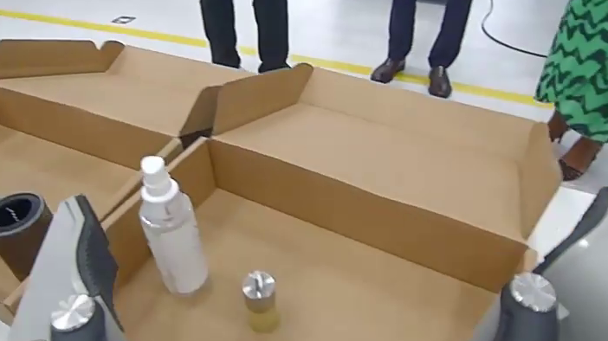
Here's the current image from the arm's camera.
* **true width of the bottle:** 3.8 cm
* **distance camera to the bottle:** 31.6 cm
